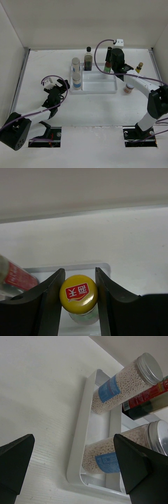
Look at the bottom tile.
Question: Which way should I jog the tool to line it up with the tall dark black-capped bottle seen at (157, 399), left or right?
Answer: For the tall dark black-capped bottle seen at (157, 399), it's right.

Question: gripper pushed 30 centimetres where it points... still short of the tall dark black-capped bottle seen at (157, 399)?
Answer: no

